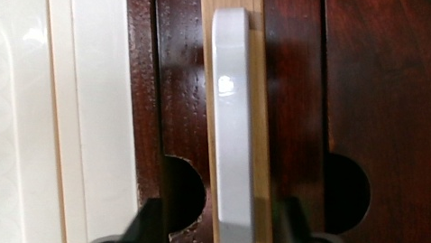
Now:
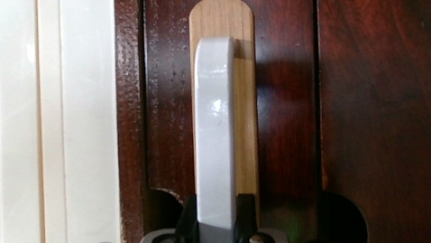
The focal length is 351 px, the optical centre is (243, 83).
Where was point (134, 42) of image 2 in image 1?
[146, 14]
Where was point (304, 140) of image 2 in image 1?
[311, 106]
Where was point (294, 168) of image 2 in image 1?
[302, 133]
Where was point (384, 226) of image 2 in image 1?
[385, 184]
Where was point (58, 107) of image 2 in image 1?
[71, 79]
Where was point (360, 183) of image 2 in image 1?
[363, 146]
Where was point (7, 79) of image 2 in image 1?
[19, 53]
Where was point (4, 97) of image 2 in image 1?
[16, 70]
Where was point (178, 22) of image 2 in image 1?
out of view
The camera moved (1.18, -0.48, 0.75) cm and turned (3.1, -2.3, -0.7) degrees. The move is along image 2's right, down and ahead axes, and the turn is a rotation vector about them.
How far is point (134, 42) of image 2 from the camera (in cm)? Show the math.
In image 1: (146, 14)
Lens distortion: small
Without the rotation = (146, 14) rotated by (-3.1, 2.3, 0.7) degrees = (163, 33)
Disparity in x = 163 - 134 = 29 px
Pixels from centre = 163 - 243 = -80 px
Depth = (focal length * move right - pixels from centre * move ahead) / disparity = (351 * 1.18 - (-80) * 0.75) / 29 = (414.18 - (-60)) / 29 = 474.18 / 29 = 16.4 cm
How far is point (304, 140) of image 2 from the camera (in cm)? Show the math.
In image 1: (311, 106)
Lens distortion: small
Without the rotation = (311, 106) rotated by (-3.1, 2.3, 0.7) degrees = (326, 126)
Disparity in x = 326 - 304 = 22 px
Pixels from centre = 326 - 243 = 83 px
Depth = (focal length * move right - pixels from centre * move ahead) / disparity = (351 * 1.18 - 83 * 0.75) / 22 = (414.18 - 62.25) / 22 = 351.93 / 22 = 16.0 cm
